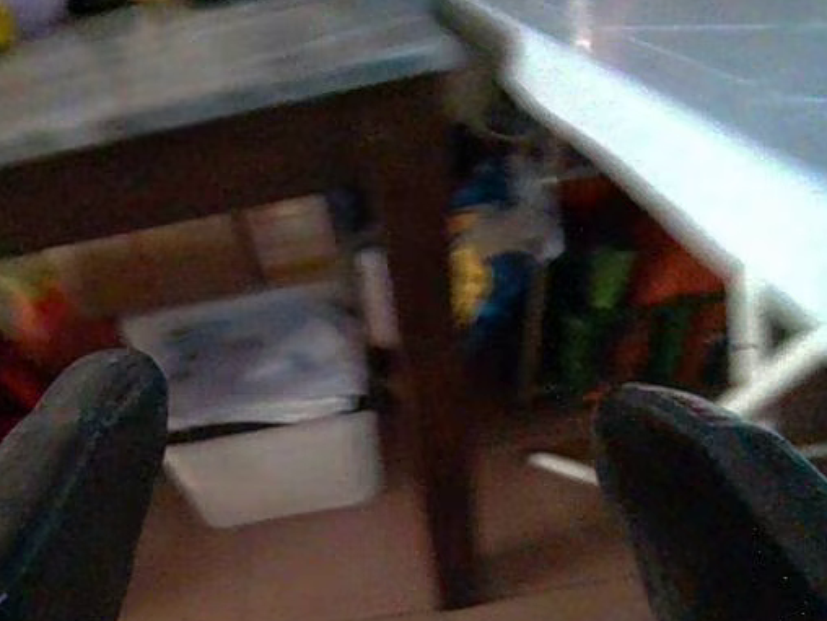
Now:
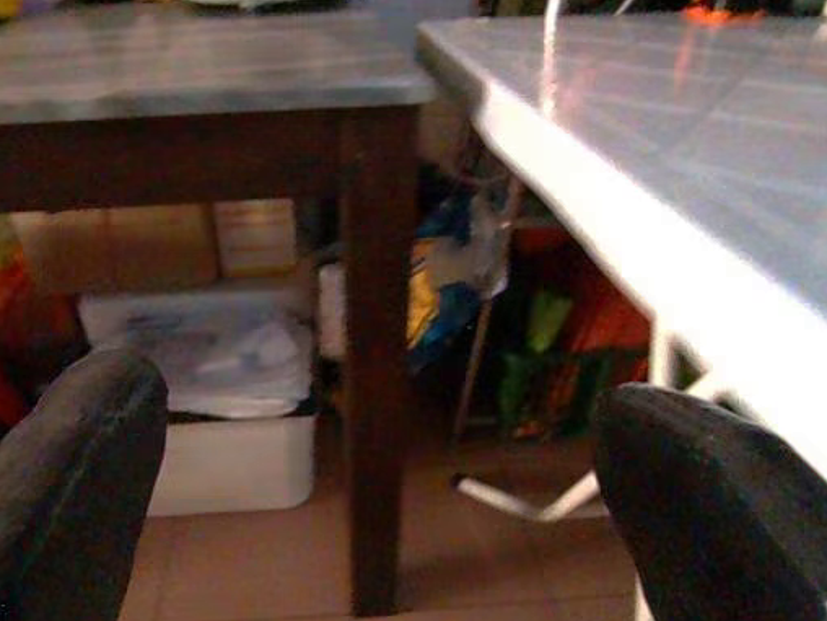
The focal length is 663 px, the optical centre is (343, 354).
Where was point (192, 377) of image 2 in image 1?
[241, 385]
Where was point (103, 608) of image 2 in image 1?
on the gripper
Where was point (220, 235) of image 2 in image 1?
[254, 237]
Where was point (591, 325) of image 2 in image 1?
[657, 276]
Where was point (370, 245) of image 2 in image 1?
[406, 230]
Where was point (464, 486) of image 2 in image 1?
[538, 460]
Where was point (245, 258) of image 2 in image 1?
[282, 256]
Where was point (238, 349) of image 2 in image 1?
[284, 350]
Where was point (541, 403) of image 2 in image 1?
[611, 364]
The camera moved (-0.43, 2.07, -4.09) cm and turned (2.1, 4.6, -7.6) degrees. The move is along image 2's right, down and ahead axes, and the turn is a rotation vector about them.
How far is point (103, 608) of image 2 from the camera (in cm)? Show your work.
In image 1: it moves with the camera, so can't triangulate
Estimated depth: about 7.7 cm
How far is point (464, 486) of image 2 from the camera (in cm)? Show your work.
In image 1: (538, 460)
Lens distortion: small
Corrected for the turn = (538, 460) rotated by (-2.1, -4.6, 7.6) degrees = (466, 504)
Shift in y = 504 - 486 = 18 px
Pixels from centre = 504 - 354 = 150 px
Depth = (focal length * move down - pixels from centre * move ahead) / shift = (663 * 2.07 - 150 * (-4.09)) / 18 = (1372.41 - (-613.5)) / 18 = 1985.91 / 18 = 110.3 cm
